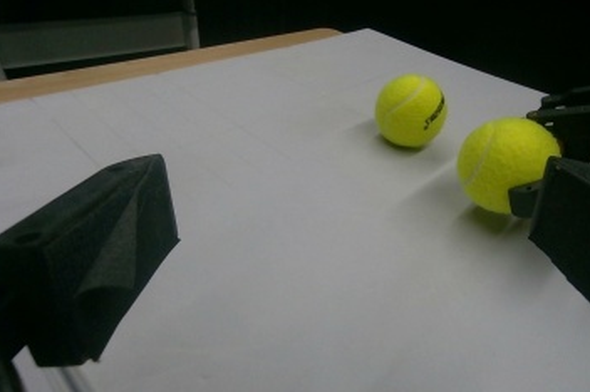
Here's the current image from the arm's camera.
1. Can I get the width of the tennis ball at (508, 148) in cm? Return JSON.
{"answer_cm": 6.1}
2. Depth estimate for the tennis ball at (508, 148), please. Measure in cm. Return JSON.
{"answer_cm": 22.6}
